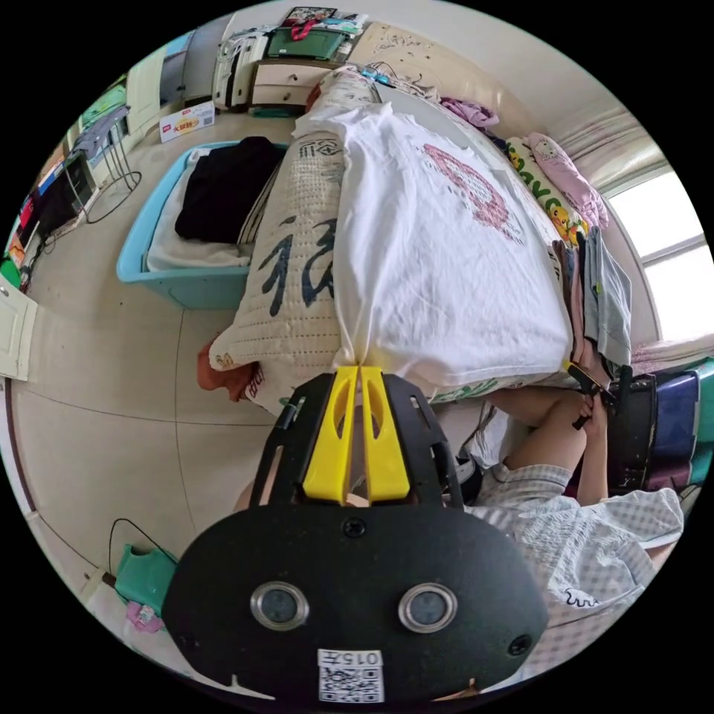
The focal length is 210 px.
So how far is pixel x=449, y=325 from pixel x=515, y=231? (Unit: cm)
About 40.0 cm, straight-line.
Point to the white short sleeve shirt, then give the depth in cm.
x=439, y=261, 20.1 cm
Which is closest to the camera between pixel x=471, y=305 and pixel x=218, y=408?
It looks like pixel x=471, y=305 is nearer.
